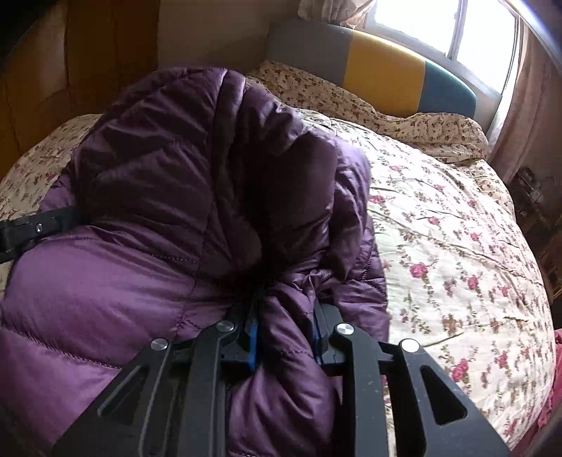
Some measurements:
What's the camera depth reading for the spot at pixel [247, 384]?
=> I'd say 6.6 cm.
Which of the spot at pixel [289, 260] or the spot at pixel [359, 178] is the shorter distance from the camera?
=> It's the spot at pixel [289, 260].
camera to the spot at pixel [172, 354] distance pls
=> That's 6.3 cm.
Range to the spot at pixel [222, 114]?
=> Maybe 10.8 cm.
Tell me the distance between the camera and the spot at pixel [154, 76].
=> I'd estimate 12.0 cm.
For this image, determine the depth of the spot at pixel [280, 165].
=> Its depth is about 10.6 cm.
